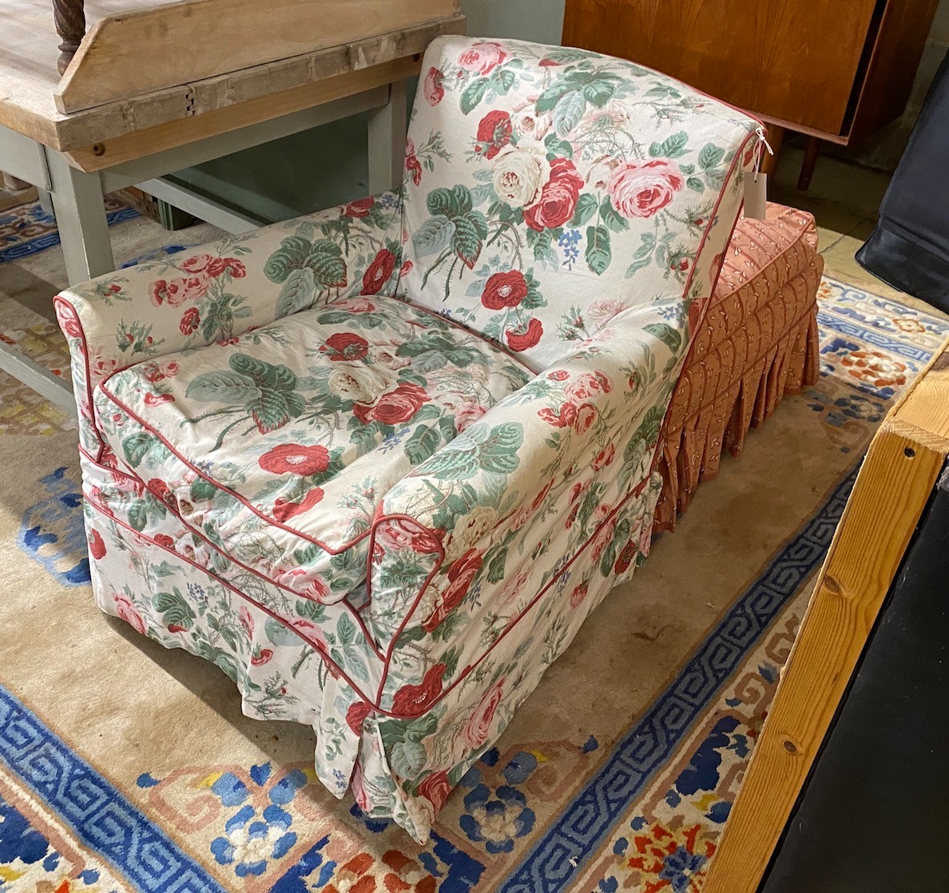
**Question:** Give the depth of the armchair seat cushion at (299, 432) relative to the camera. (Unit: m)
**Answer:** 2.078 m

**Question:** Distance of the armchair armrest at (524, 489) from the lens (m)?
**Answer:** 1.887 m

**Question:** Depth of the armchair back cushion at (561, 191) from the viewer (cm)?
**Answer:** 223.0 cm

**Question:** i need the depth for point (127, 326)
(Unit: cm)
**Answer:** 211.9 cm

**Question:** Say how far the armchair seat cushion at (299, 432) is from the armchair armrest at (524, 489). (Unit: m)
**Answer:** 0.374 m

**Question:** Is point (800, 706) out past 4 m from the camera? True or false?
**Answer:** false

